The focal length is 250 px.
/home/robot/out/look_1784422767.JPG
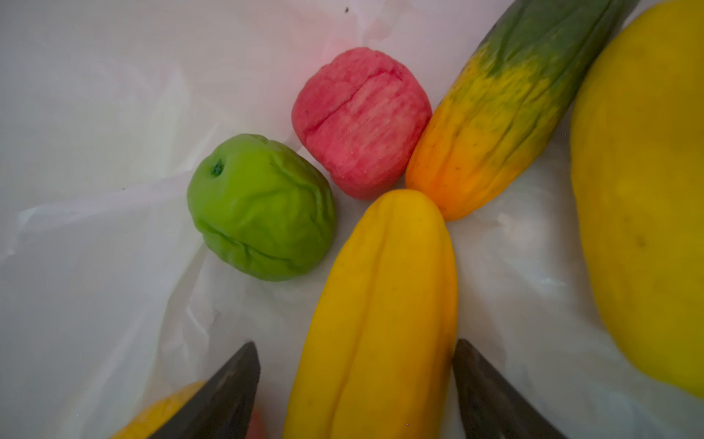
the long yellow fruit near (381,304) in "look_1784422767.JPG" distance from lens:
8.4 cm
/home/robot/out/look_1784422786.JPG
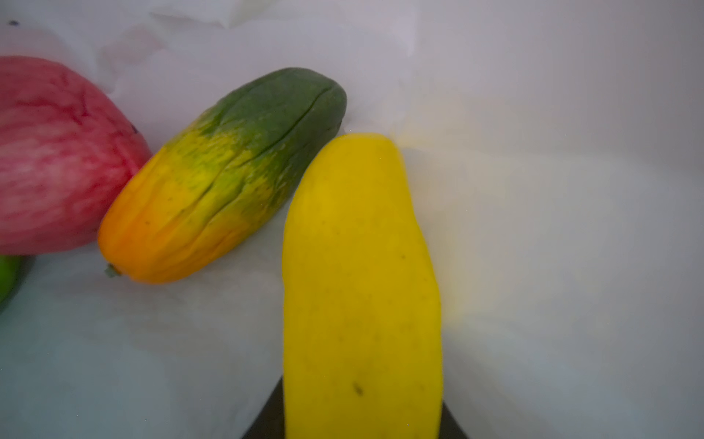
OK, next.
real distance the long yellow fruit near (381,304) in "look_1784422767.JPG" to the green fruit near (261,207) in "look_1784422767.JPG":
6.9 cm
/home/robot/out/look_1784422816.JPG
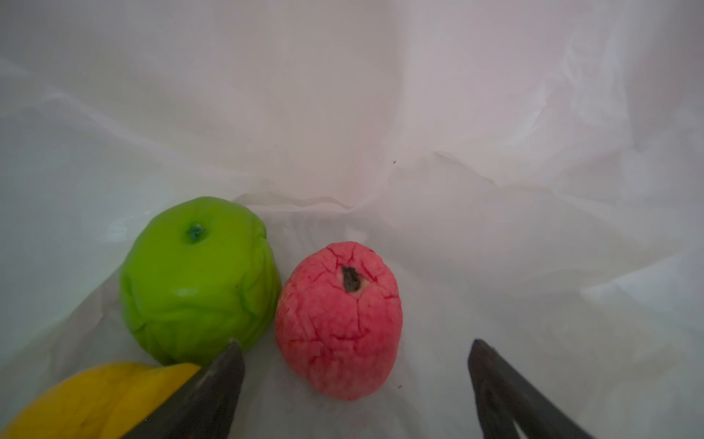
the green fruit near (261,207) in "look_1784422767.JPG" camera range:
11.5 cm
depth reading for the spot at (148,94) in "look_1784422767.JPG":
34.4 cm
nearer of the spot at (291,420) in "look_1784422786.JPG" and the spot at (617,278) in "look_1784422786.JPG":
the spot at (291,420) in "look_1784422786.JPG"
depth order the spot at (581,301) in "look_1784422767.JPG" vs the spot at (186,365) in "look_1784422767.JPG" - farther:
the spot at (186,365) in "look_1784422767.JPG"
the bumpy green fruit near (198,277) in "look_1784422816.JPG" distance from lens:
11.2 cm
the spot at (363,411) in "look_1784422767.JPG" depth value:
7.4 cm
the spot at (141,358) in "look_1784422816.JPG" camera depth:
13.4 cm
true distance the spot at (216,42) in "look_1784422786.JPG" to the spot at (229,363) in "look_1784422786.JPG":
20.7 cm
